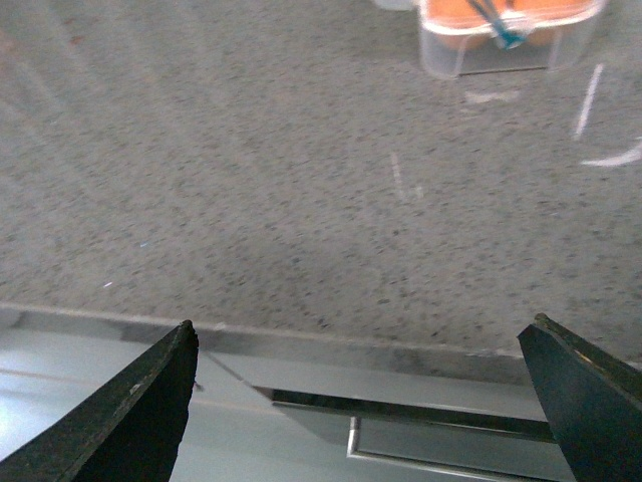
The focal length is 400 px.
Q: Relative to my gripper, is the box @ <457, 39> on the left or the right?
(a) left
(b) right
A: b
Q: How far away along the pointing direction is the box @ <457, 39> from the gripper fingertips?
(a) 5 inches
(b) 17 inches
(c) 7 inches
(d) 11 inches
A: c
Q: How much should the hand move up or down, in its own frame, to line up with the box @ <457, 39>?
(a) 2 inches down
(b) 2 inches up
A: b
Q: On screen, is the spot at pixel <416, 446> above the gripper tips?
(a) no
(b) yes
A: a
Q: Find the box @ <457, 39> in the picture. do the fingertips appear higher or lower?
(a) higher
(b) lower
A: b
